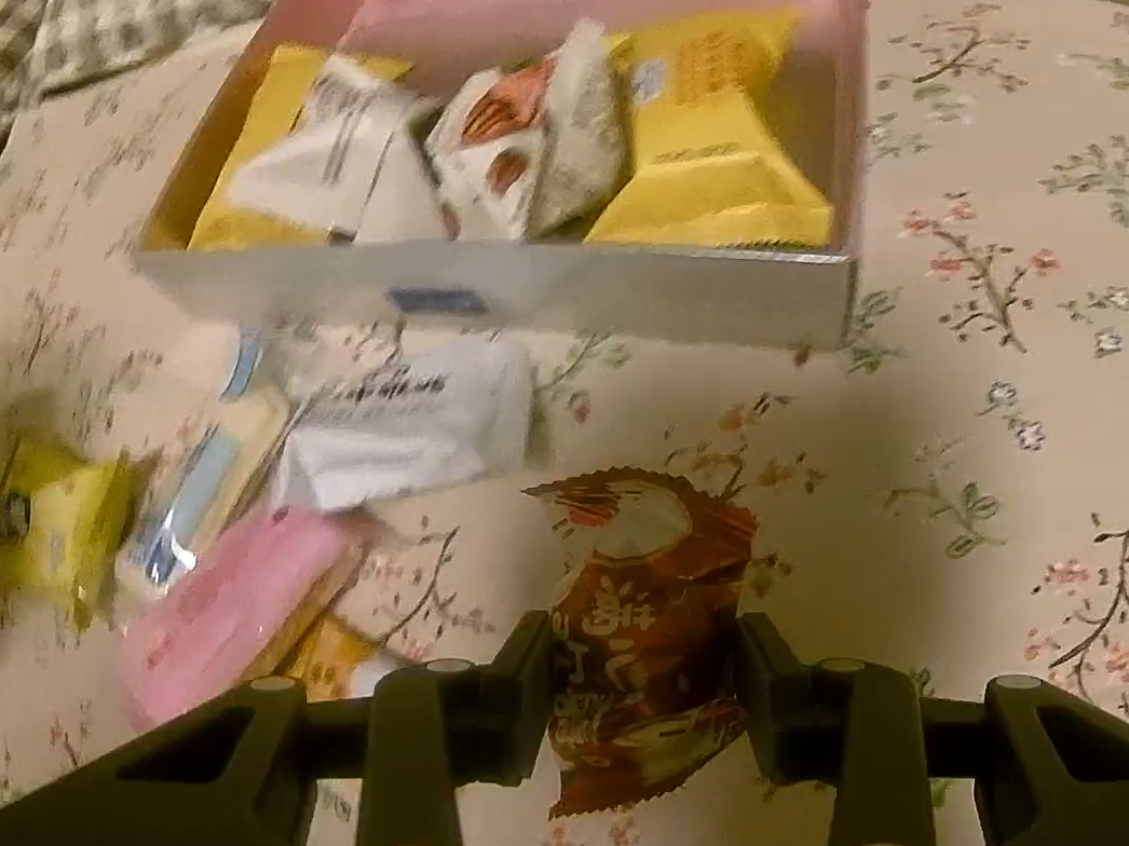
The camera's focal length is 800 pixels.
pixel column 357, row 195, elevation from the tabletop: 0.04 m
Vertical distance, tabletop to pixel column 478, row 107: 0.05 m
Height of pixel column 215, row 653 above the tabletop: 0.03 m
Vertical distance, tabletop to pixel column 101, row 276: 0.00 m
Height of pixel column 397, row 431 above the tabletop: 0.03 m
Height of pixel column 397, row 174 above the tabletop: 0.04 m
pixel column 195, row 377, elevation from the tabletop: 0.00 m
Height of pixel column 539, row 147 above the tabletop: 0.04 m
